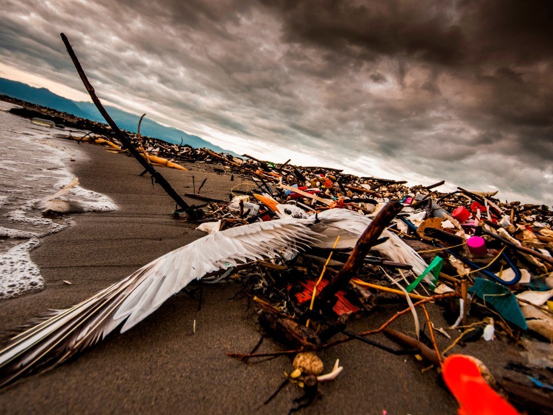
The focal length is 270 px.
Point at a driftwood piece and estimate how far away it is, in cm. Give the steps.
Position in the image: (125, 138)
Edges: (61, 34), (191, 218)
Size in pixels = sqrt((191 - 61)**2 + (218 - 34)**2) = 225 px
True size ~ 69.3 cm
Depth = focal length * true size / size in pixels = 270 * 69.3 / 225 = 83.2 cm
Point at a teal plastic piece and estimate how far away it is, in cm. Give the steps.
Position in the image: (500, 300)
Edges: (475, 280), (528, 327)
Size in pixels = sqrt((528 - 475)**2 + (327 - 280)**2) = 71 px
True size ~ 13.9 cm
Depth = focal length * true size / size in pixels = 270 * 13.9 / 71 = 52.9 cm
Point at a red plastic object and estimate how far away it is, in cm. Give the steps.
Position in the image: (339, 294)
Edges: (289, 285), (358, 310)
Size in pixels = sqrt((358 - 289)**2 + (310 - 285)**2) = 73 px
True size ~ 14.2 cm
Depth = focal length * true size / size in pixels = 270 * 14.2 / 73 = 52.5 cm
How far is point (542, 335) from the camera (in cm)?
47.4
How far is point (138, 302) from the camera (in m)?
0.424
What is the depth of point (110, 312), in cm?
41.1
